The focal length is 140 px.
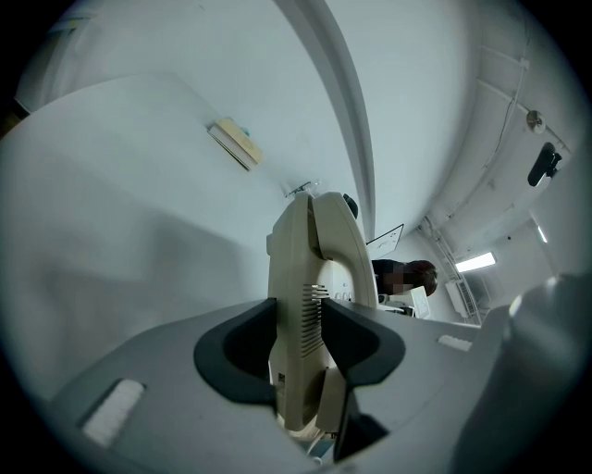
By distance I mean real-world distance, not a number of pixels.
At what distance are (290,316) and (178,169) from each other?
336 millimetres

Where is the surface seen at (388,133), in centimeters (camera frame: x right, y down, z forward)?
(73.2, -83.3, 88.7)

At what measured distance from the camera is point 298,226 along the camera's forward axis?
0.113 m

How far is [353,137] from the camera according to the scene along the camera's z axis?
3.149 ft

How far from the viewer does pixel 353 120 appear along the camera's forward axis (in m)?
0.842

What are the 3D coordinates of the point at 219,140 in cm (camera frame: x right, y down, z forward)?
(-28.1, -33.6, 40.1)

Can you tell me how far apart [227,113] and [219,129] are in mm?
399

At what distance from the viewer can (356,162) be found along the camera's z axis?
117.2cm

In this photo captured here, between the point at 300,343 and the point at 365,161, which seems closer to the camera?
the point at 300,343

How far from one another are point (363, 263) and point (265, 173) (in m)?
0.783

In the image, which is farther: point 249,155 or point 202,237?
point 249,155

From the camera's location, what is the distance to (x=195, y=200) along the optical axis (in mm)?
242

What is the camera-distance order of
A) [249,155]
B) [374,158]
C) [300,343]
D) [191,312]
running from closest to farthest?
[300,343] < [191,312] < [249,155] < [374,158]

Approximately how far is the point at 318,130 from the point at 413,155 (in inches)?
45.18

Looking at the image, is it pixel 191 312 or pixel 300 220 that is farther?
pixel 191 312

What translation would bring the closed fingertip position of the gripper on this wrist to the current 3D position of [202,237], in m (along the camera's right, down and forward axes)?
(-0.185, -0.049, 0.116)

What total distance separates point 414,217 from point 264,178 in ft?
10.936

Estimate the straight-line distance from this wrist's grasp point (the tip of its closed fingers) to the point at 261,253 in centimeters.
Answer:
29.5

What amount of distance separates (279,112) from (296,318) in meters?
1.001

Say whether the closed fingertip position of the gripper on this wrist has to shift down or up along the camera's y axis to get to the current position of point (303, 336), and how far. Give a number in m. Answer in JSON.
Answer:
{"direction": "down", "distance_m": 0.025}

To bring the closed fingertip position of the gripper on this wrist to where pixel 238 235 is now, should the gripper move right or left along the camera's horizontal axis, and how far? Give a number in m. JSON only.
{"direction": "left", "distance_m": 0.157}

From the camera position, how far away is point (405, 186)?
1546 millimetres

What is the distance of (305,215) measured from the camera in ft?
0.380

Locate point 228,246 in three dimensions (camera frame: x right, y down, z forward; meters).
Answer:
(-0.152, 0.025, 0.279)

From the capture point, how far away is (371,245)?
6.514ft

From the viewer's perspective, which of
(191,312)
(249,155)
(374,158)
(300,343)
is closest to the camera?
(300,343)

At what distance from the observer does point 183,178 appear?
22.8cm
